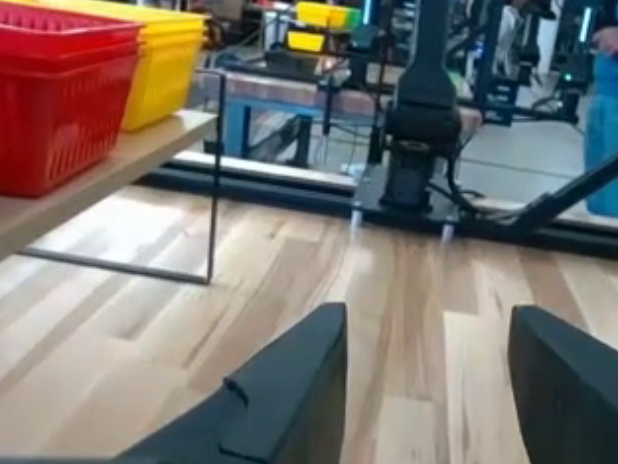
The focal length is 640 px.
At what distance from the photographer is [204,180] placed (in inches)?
31.44

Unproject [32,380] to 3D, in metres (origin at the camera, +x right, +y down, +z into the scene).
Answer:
(-0.169, 0.092, 0.417)

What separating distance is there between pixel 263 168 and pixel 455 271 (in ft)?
1.101

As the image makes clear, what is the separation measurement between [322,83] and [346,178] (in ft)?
3.185

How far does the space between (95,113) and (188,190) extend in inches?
18.33

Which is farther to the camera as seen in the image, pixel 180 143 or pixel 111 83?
pixel 180 143

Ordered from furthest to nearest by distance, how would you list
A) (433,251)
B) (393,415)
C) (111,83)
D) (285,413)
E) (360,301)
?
(433,251) > (360,301) > (393,415) > (111,83) > (285,413)

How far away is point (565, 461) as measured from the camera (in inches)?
3.15

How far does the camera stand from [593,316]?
0.575 meters

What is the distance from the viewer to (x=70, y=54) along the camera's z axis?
28.4cm

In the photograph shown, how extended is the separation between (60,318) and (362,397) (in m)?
0.230

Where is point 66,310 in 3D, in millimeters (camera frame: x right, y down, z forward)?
(-180, 59, 503)

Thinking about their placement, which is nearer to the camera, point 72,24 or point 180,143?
point 72,24

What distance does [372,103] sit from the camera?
1714mm

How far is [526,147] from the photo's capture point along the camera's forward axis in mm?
3618

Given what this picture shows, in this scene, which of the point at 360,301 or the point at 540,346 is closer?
the point at 540,346

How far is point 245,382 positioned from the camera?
0.077m

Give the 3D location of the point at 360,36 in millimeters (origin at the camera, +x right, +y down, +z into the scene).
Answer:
(156, -581, 1891)

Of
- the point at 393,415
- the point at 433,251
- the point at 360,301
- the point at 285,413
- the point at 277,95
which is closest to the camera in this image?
the point at 285,413

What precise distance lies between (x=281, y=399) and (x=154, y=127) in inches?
15.78

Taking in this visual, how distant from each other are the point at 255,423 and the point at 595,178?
731mm

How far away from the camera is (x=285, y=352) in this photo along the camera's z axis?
0.085 metres

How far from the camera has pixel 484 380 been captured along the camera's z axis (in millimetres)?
460
